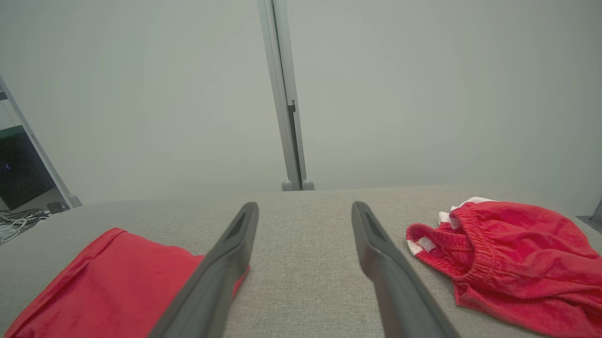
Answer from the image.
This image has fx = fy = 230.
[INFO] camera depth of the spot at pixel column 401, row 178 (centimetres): 75.9
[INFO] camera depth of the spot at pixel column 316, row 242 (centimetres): 31.6
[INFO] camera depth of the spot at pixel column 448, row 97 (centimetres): 62.9
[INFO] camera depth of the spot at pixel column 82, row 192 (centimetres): 99.3
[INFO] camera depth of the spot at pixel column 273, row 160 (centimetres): 80.1
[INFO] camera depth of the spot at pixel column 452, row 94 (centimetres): 62.4
